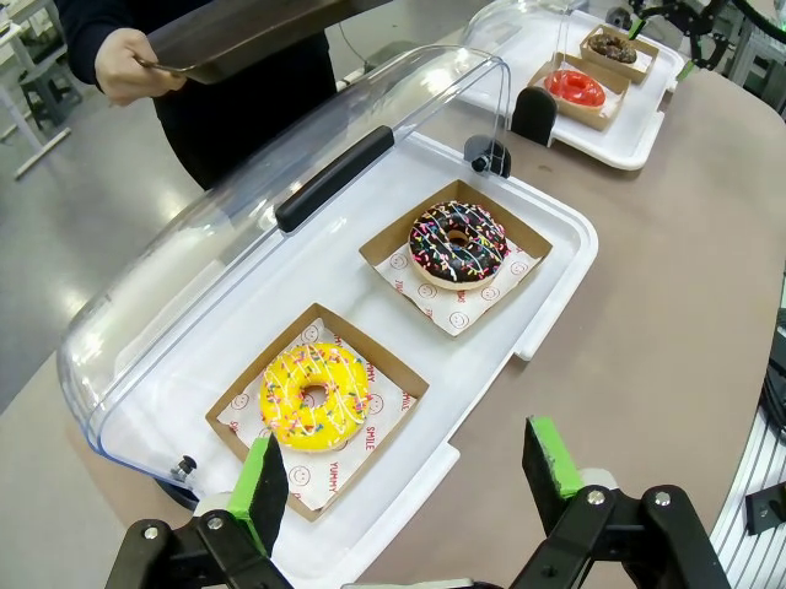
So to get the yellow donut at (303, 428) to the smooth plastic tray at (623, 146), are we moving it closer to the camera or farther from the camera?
farther
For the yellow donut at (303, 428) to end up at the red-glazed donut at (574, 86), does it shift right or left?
right
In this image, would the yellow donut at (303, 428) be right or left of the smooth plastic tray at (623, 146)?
left
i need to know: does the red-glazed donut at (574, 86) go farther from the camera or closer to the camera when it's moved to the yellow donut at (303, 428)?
closer
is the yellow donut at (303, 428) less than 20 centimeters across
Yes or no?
yes
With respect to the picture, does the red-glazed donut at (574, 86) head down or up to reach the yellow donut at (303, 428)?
down
